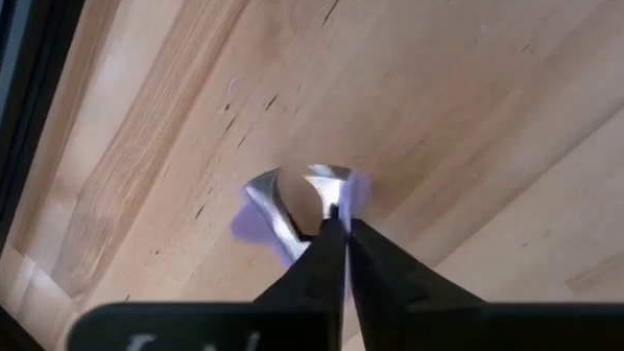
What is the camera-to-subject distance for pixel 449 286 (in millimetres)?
64

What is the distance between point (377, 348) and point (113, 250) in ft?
0.498

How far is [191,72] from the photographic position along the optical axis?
0.437ft

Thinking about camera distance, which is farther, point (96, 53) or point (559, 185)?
point (96, 53)

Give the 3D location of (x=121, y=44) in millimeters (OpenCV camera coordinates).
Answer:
(-79, -54, 141)

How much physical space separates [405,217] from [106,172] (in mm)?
138

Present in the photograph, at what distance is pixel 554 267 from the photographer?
107mm

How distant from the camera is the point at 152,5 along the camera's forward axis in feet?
0.432

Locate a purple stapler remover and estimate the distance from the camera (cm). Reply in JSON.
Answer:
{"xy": [268, 205], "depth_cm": 13.2}

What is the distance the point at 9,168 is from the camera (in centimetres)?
17.2

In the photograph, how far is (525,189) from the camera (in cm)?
10.5

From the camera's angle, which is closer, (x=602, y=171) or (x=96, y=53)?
(x=602, y=171)

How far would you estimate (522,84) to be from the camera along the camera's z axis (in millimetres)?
98

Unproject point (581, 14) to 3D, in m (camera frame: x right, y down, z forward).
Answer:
(0.073, -0.044, 0.090)

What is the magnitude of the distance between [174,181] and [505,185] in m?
0.129

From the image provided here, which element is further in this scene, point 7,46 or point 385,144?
point 7,46

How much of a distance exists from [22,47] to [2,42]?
0.038 ft

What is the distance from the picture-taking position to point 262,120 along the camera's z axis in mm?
128
